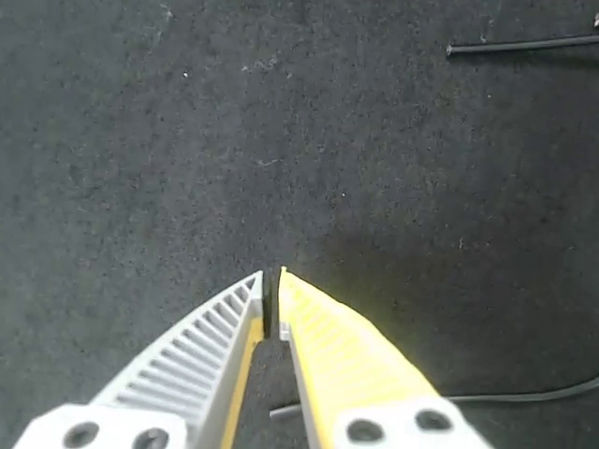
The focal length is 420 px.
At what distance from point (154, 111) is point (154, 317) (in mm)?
80

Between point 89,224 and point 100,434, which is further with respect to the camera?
point 89,224

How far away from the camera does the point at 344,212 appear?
0.526 ft

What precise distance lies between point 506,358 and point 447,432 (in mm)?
102

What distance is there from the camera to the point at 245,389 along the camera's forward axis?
0.162 metres

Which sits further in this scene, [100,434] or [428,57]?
[428,57]

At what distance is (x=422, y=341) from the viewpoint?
159 mm

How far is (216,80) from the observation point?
6.42 inches

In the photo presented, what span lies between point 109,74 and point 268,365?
0.420 ft

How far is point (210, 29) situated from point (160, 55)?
0.022 m

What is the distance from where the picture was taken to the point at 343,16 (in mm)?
160

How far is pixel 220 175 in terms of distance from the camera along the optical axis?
0.163 meters

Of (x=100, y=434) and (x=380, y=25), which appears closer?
(x=100, y=434)

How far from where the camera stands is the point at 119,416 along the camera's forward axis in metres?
0.073

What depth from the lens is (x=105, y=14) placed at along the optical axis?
0.543 ft

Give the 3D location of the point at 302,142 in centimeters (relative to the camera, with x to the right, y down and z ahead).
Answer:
(0.5, -2.9, 16.1)

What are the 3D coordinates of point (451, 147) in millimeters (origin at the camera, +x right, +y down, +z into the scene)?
(60, -27, 158)

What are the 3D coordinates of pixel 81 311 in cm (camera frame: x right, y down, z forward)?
(-8.1, 3.6, 16.7)

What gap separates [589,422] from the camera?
0.508ft

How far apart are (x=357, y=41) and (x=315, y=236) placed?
7.4cm

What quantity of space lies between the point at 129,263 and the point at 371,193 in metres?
0.097
